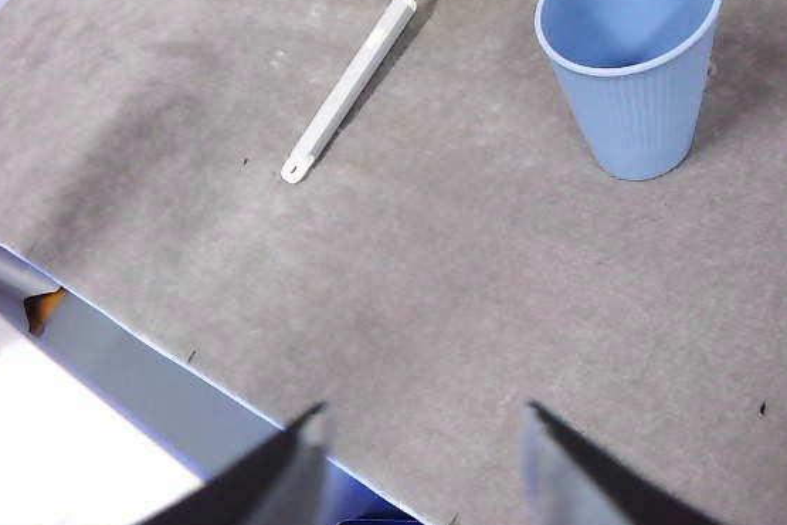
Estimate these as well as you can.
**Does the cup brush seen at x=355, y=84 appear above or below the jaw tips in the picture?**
Above.

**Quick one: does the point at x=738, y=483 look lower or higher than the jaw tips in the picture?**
Lower.

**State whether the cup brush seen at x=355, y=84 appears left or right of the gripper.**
Left.

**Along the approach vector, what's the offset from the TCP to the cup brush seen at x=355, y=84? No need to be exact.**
Roughly 39 centimeters.

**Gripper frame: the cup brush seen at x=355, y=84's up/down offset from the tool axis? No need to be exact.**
5 centimeters up.

